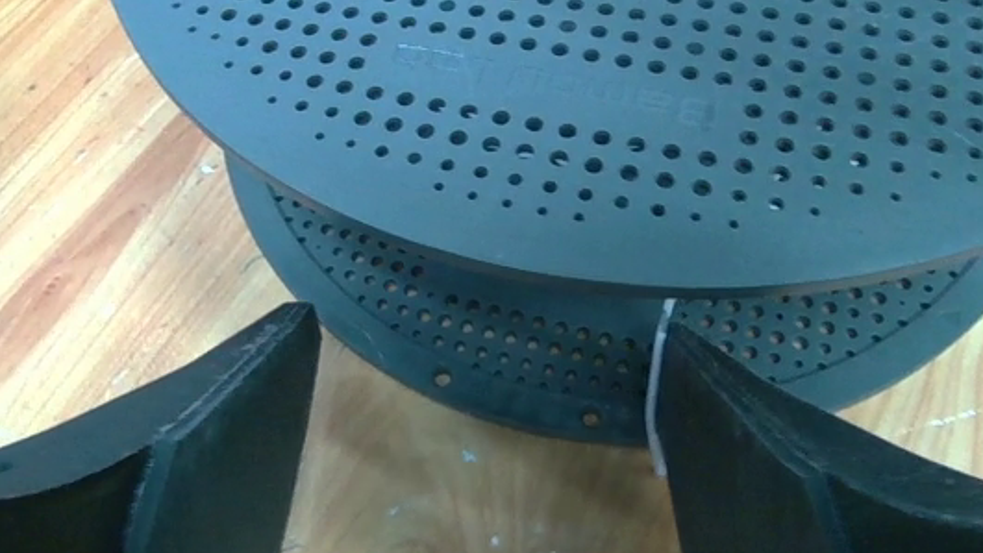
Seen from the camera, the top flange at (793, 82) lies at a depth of 10.9 cm.
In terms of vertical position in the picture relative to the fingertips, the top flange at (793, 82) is further up.
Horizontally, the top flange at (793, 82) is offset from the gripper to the right.
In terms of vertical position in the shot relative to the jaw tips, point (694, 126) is further up.
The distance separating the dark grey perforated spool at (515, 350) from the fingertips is 0.8 cm.
